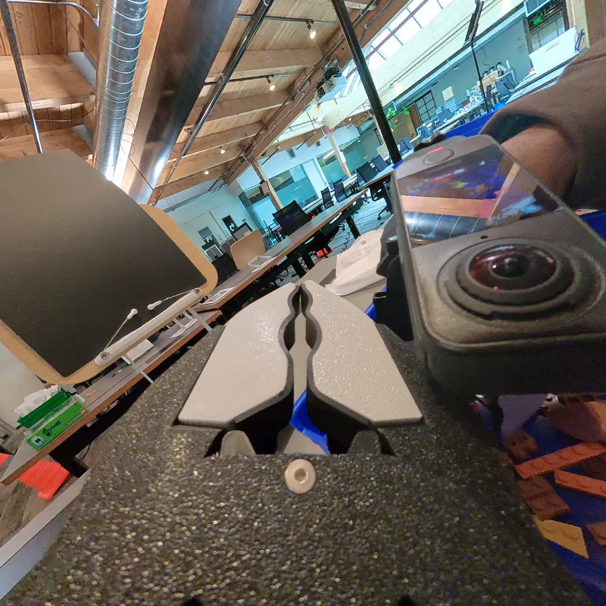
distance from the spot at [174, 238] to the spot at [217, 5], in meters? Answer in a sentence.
As the crow flies, the spot at [174, 238] to the spot at [217, 5] is 2.69 meters.

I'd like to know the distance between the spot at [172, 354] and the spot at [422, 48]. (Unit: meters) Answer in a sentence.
The spot at [172, 354] and the spot at [422, 48] are 6.86 meters apart.

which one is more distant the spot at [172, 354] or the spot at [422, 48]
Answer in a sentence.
Between the spot at [422, 48] and the spot at [172, 354], the one that lies farther from the camera is the spot at [422, 48].

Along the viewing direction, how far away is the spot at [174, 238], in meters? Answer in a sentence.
Looking through the camera, the spot at [174, 238] is about 0.56 meters away.

